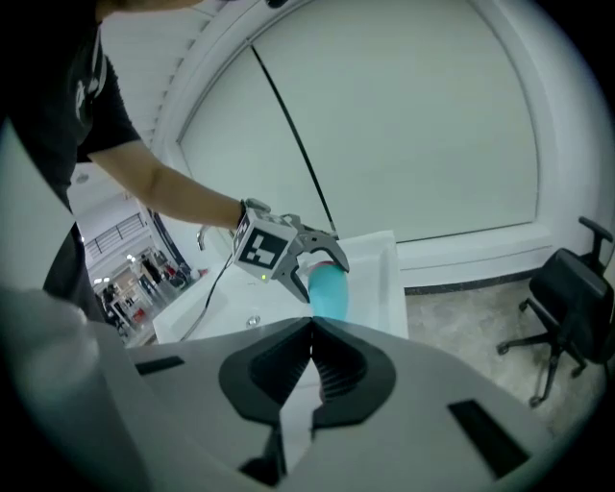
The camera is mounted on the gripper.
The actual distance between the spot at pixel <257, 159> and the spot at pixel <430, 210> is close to 151 cm.
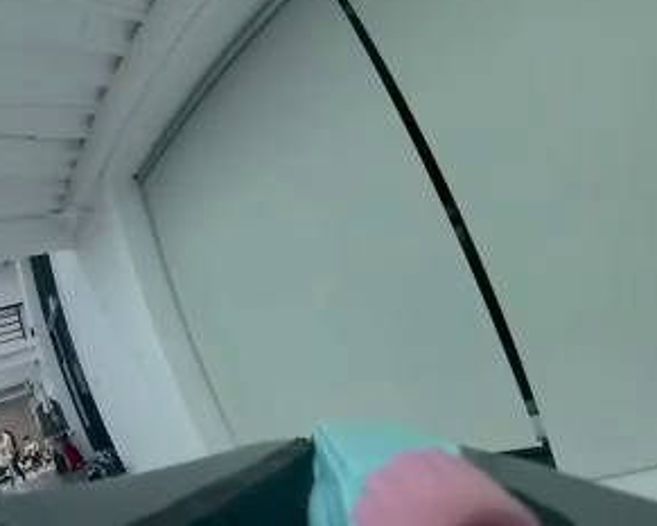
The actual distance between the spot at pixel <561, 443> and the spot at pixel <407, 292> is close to 77 cm.
